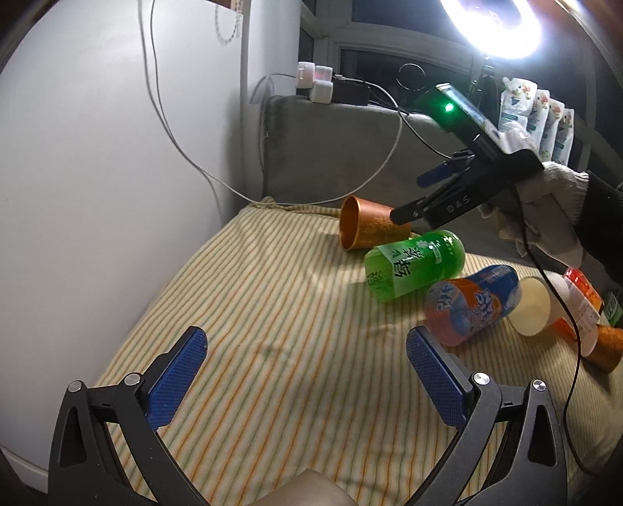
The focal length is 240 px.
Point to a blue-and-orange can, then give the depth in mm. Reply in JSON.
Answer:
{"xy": [471, 304], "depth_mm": 169}

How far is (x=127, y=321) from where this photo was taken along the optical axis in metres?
0.231

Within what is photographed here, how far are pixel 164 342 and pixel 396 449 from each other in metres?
0.219

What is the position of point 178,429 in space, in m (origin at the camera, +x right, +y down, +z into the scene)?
(-0.097, 0.128, 0.127)

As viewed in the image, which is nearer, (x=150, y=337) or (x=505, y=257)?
(x=150, y=337)

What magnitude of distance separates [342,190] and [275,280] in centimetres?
22.5

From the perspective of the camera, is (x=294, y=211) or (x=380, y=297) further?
(x=294, y=211)

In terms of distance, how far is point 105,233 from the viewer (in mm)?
187

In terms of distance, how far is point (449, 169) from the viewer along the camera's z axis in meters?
0.223

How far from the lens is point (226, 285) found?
25.7 cm

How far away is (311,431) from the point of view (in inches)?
5.50

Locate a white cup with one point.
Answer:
(535, 306)

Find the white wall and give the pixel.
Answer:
(97,164)

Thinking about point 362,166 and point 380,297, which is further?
point 362,166

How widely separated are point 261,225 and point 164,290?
0.573ft

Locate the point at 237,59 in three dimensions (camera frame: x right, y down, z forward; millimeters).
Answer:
(-125, -358, 305)

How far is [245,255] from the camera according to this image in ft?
0.983

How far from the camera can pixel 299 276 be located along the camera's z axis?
27.7 cm

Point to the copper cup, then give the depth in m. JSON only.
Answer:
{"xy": [368, 230], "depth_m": 0.281}

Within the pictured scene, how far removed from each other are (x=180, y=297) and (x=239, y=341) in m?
0.094

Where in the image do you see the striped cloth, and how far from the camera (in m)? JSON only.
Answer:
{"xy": [273, 350], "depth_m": 0.196}

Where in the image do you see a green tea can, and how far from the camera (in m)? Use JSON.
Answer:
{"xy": [417, 267], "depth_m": 0.224}

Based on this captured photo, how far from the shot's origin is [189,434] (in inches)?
4.93
